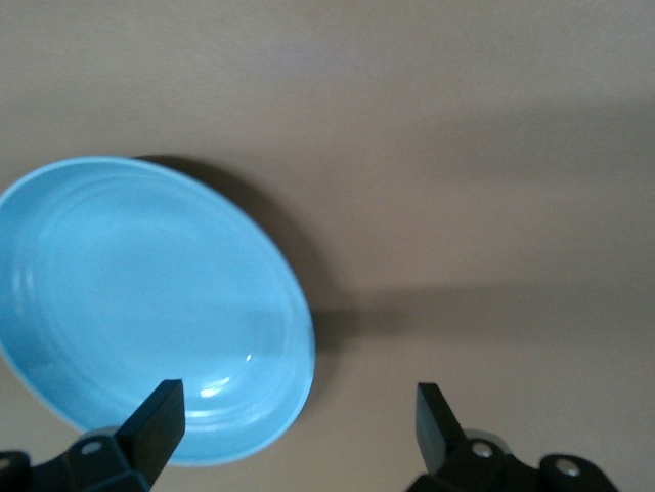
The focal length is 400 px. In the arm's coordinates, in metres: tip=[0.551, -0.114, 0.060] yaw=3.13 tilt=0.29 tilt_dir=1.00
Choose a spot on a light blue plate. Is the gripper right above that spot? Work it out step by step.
Light blue plate: pixel (139, 281)
Spot straight below the gripper: (328, 310)
Offset right in the picture ≈ -0.110 m
Offset up in the picture ≈ 0.016 m
Picture right, in the arm's axes = (cos(yaw), sin(yaw)) = (cos(3.13), sin(3.13)) = (-1.000, 0.012)
Picture up, in the arm's axes = (-sin(yaw), cos(yaw)) = (-0.012, -1.000)
Move = offset right × picture right + offset up × picture up = -0.110 × (-1.000, 0.012) + 0.016 × (-0.012, -1.000) = (0.110, -0.017) m
Target = tip + move = (0.551, -0.114) + (0.110, -0.017) = (0.661, -0.131) m
Length of the move = √(0.110² + (-0.017)²) = 0.111 m
Lined up (within 0.02 m)? 0.111 ≥ 0.02, so no
